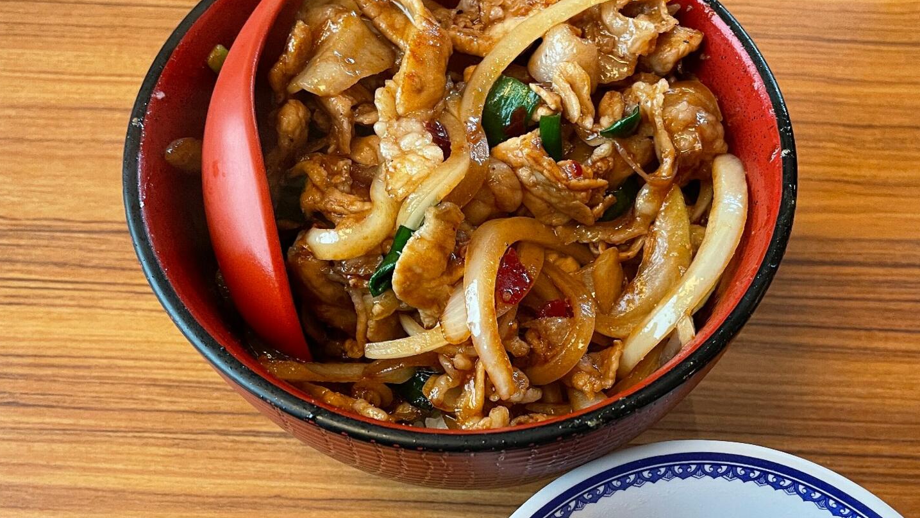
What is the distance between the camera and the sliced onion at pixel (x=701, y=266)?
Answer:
around 0.263 m
